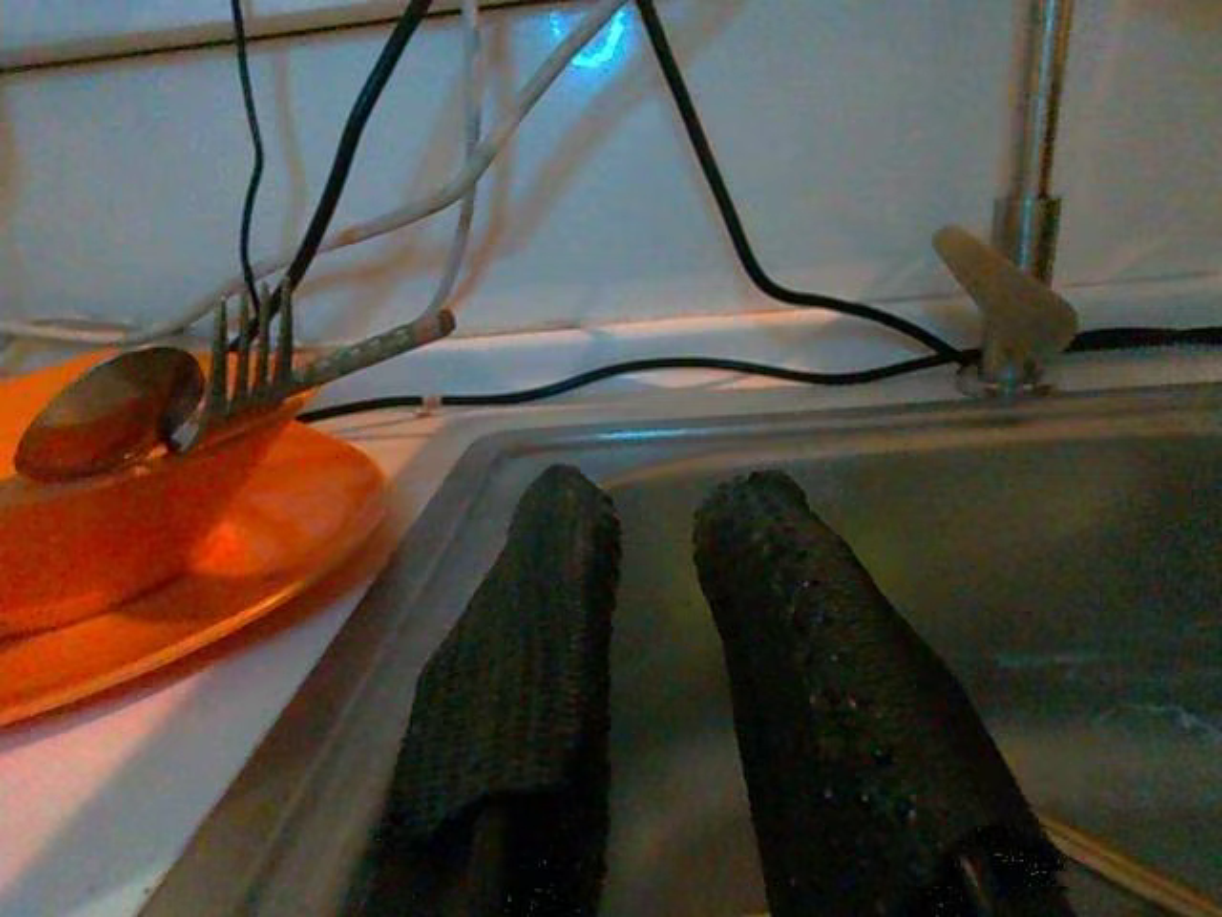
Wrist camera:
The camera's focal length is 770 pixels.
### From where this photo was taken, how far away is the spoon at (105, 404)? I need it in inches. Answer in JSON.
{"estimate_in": 7.8}

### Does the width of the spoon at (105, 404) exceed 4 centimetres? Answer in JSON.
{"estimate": false}

